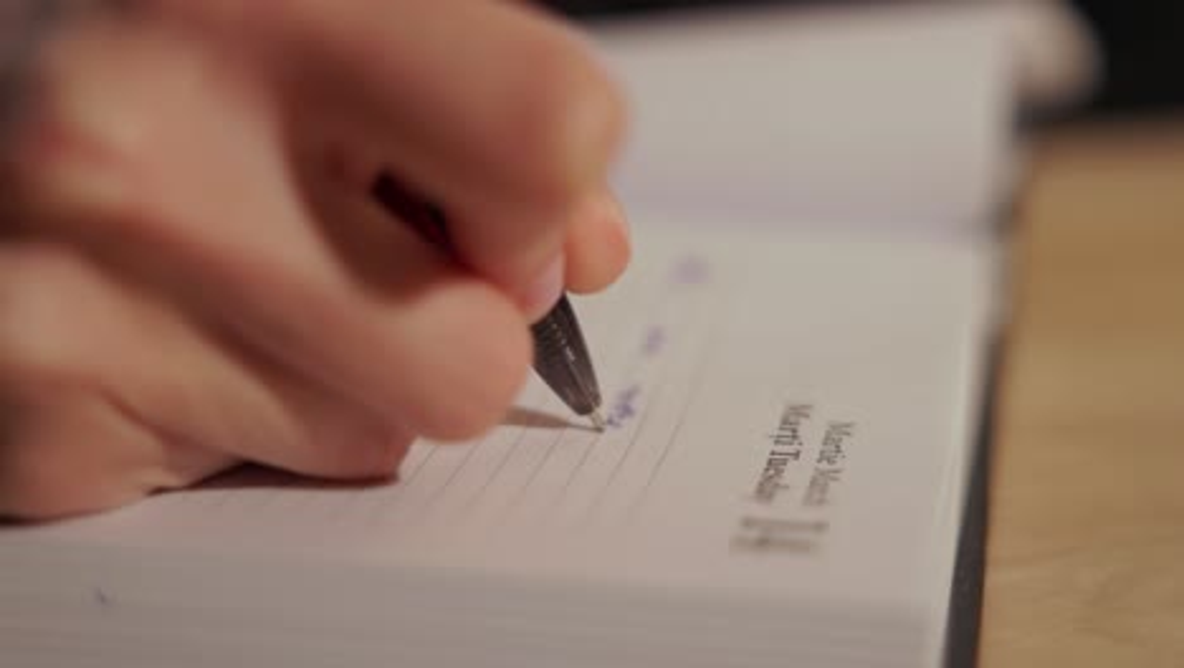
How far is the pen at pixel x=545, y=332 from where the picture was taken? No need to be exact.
About 37 centimeters
